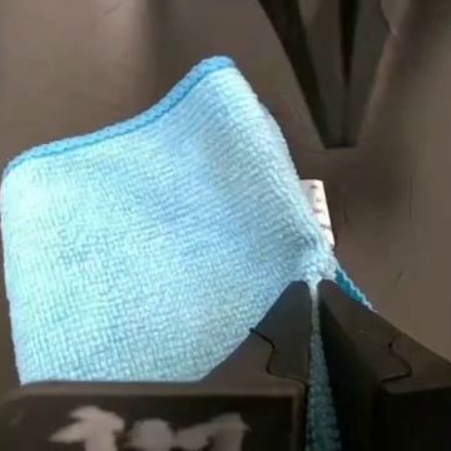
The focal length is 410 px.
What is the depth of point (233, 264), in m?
0.127
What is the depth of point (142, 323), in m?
0.119
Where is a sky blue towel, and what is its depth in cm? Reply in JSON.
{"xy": [162, 237], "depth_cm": 13.2}
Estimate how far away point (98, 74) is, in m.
0.192
